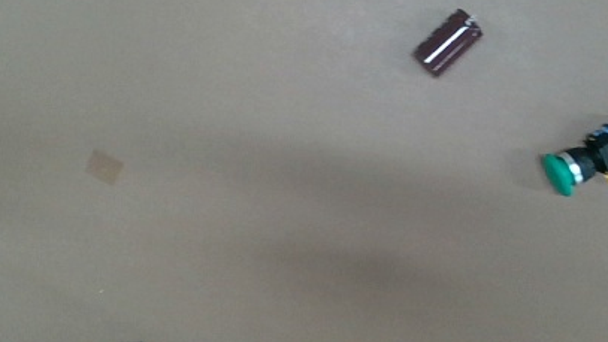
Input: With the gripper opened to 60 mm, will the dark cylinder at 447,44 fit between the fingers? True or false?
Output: True.
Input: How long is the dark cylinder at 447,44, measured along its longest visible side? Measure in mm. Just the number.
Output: 54
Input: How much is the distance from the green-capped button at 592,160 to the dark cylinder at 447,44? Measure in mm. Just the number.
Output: 149
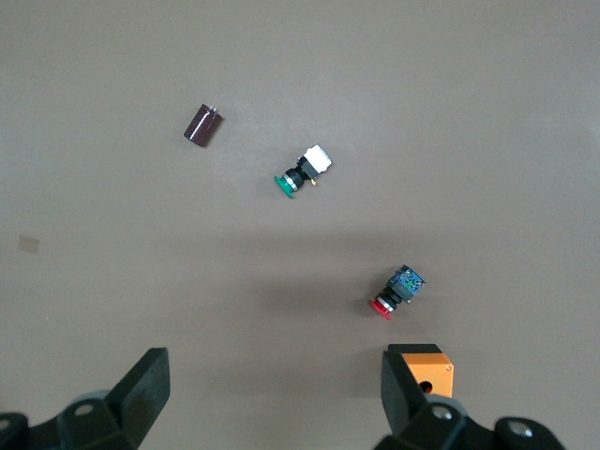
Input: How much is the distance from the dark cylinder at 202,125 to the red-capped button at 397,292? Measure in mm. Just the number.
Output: 357
